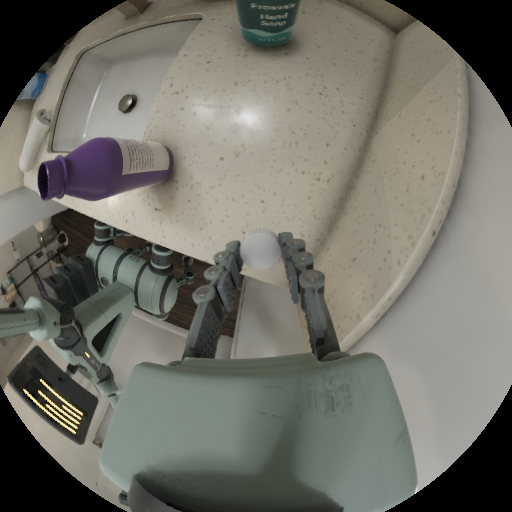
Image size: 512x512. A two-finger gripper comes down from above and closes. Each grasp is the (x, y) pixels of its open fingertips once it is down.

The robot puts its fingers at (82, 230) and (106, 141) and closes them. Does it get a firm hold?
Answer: No

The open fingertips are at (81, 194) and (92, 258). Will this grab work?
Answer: No

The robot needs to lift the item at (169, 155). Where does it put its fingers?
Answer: [[79, 137], [80, 207]]

